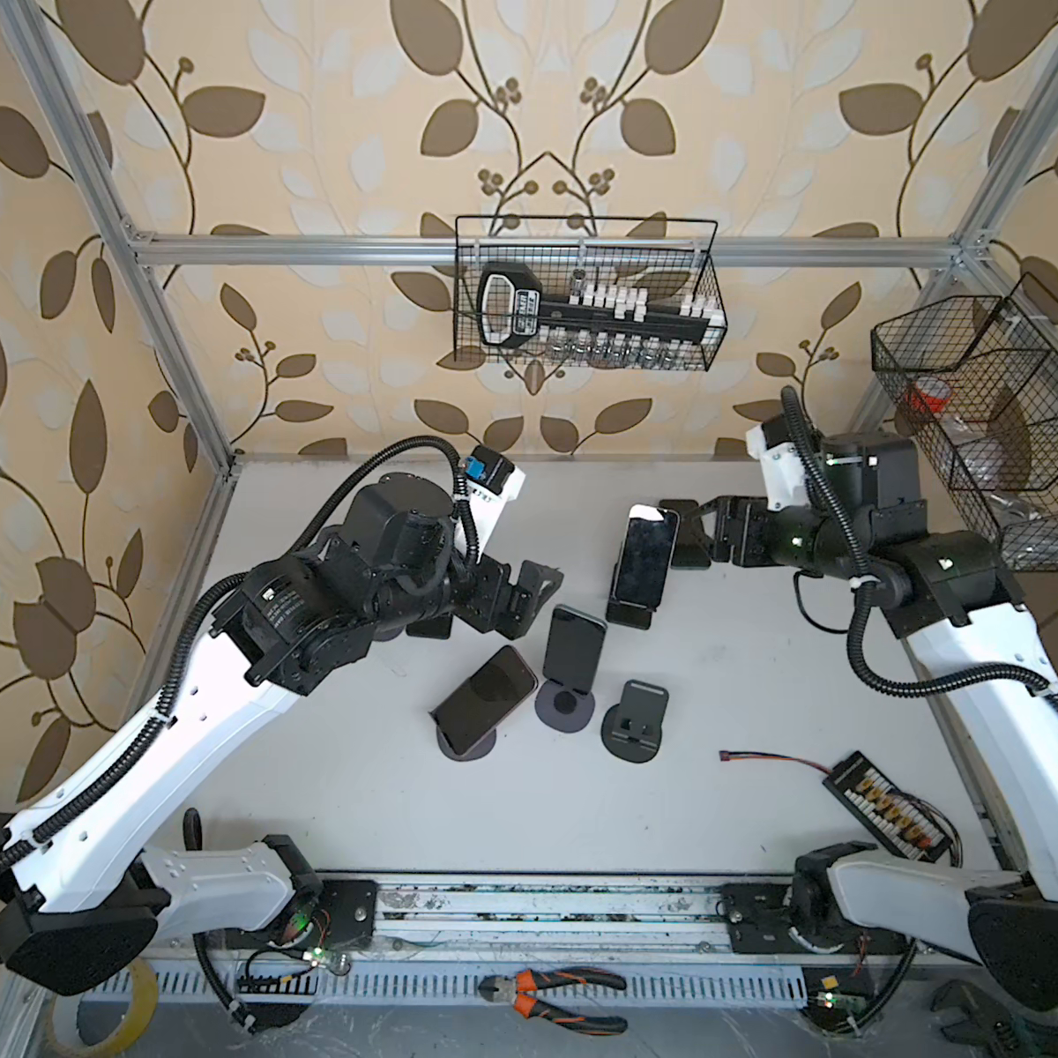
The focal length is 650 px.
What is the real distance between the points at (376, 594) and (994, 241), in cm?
100.3
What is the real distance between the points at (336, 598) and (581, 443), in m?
0.877
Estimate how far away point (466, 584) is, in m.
0.560
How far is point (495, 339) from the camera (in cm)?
91.4
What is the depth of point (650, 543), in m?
0.951
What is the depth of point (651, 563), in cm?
94.6
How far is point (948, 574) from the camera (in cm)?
45.9
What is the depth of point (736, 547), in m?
0.615
